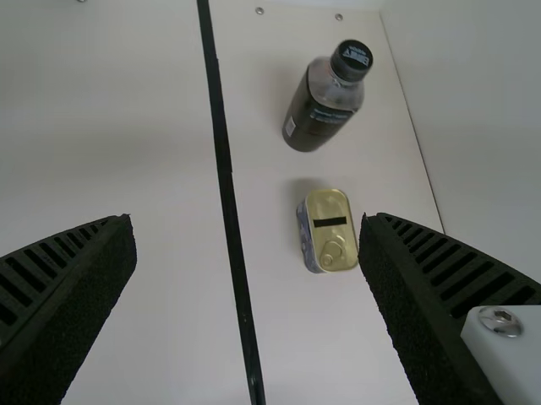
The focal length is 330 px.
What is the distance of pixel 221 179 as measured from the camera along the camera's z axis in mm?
429

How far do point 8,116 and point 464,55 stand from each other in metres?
0.578

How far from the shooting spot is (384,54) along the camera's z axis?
0.564 meters

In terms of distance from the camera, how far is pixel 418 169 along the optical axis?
511mm

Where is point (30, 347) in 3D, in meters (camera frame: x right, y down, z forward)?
(-0.045, 0.027, 0.062)

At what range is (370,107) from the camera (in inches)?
20.58

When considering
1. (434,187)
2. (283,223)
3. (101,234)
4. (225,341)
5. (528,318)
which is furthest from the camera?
(434,187)

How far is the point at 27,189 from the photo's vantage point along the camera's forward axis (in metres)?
0.371

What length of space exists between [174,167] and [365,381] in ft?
1.159

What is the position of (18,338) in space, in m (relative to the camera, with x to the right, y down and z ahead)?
(-0.049, 0.026, 0.063)

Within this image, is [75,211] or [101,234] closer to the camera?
[101,234]

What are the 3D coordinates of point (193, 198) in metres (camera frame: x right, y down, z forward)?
(-0.097, -0.004, 0.413)

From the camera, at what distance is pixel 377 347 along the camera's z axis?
1.363ft

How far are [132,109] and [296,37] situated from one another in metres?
0.280

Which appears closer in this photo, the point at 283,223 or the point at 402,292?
the point at 402,292

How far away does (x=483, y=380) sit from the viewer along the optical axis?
5.5cm

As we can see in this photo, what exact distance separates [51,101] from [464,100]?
533 millimetres

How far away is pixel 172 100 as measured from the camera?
44.4 cm

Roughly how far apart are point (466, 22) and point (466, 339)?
1.644 feet

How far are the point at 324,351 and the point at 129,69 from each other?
0.441 meters

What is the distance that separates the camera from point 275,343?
0.387 m

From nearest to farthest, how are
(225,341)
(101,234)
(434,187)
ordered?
1. (101,234)
2. (225,341)
3. (434,187)

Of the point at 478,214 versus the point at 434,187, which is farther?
the point at 434,187
